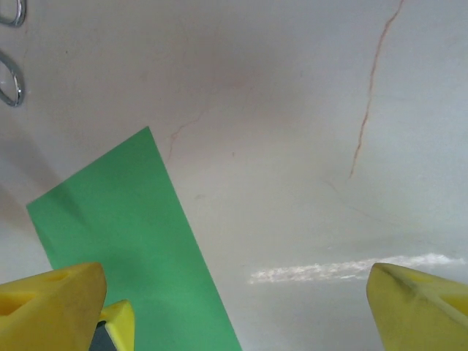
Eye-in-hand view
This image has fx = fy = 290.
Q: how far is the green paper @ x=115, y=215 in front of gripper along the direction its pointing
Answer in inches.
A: About 4.4 inches along the axis.
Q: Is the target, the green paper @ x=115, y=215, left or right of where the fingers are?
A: Left!
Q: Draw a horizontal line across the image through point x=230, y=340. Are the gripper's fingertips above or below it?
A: The gripper's fingertips appear above point x=230, y=340 in the image.
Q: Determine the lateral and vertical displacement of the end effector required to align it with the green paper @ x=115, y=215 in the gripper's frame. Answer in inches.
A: It's 3.6 inches left and 2.1 inches down.
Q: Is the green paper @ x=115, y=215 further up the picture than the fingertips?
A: Yes.
